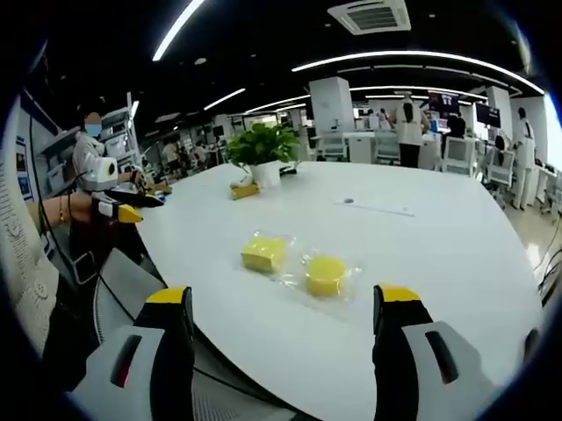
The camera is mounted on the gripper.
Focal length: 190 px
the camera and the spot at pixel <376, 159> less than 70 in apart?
no
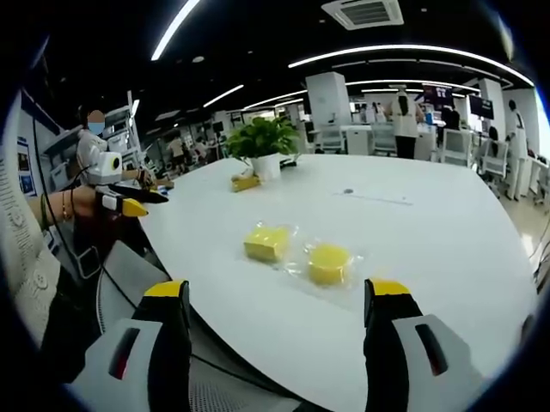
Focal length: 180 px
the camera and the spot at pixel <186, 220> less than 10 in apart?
no
